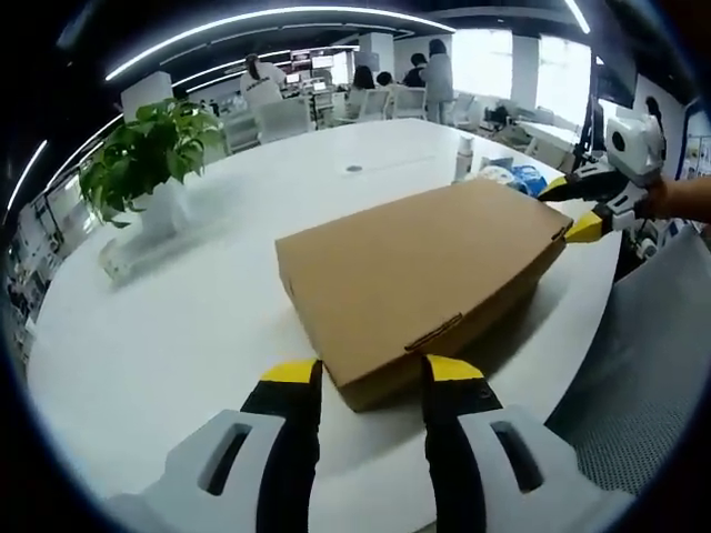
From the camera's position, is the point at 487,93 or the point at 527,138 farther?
the point at 487,93

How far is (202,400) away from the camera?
172mm

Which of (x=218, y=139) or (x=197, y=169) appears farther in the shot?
(x=218, y=139)

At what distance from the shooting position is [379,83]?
8.421 ft

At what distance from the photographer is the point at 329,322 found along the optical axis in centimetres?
13.2

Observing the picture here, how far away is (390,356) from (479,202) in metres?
0.192

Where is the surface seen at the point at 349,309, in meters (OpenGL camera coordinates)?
(-0.010, -0.030, -0.138)

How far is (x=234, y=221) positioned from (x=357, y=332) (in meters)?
0.407

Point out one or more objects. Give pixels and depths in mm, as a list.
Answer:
- white round table [200, 322]: 246 mm

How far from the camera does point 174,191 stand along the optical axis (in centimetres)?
37.3

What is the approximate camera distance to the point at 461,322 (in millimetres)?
128

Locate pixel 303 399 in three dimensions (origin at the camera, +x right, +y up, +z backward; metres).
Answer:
(-0.023, -0.053, -0.075)

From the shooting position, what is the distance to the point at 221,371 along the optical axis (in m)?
0.200

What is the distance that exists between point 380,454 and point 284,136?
233.1 centimetres

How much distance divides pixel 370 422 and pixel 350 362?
4.25 inches

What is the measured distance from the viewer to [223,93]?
13.613 ft

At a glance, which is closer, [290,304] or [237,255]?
[290,304]

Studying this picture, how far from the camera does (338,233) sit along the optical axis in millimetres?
199
